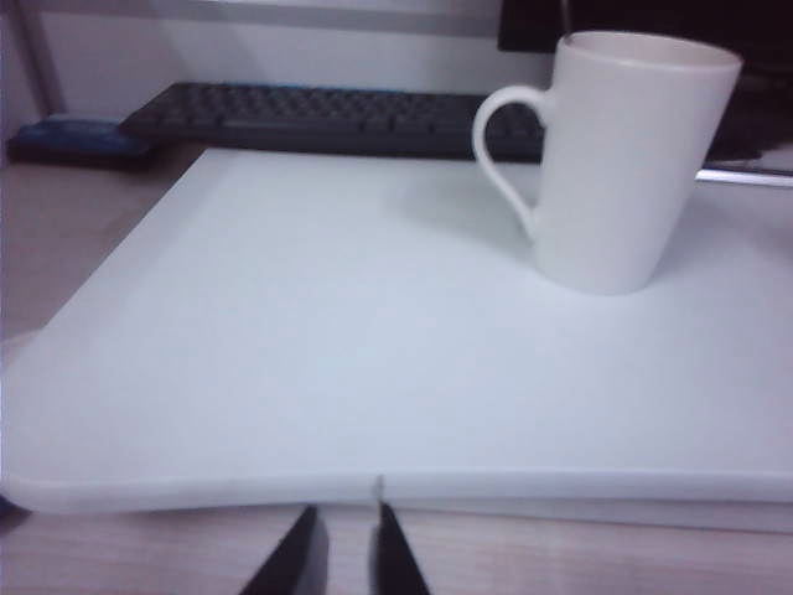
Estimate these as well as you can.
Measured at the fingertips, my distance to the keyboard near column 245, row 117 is 43.5 centimeters.
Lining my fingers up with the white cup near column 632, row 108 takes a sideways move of 10.8 centimeters to the right.
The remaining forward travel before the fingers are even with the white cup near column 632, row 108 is 19.8 centimeters.
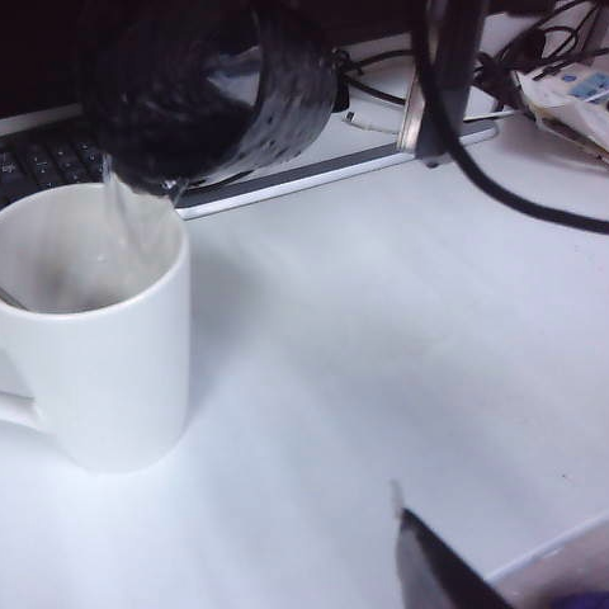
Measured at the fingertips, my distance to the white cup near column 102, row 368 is 13.5 centimeters.
